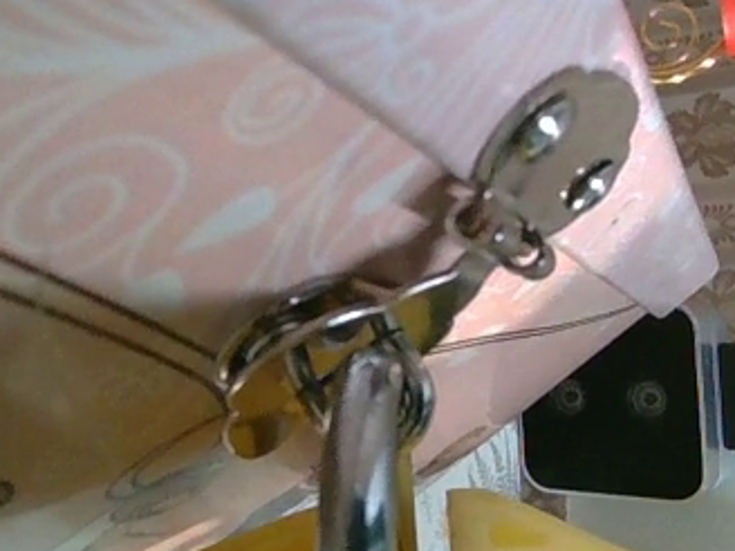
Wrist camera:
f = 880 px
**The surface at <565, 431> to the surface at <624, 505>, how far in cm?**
2.0

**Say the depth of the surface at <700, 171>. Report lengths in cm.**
67.7

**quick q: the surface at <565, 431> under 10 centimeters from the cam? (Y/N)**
N.

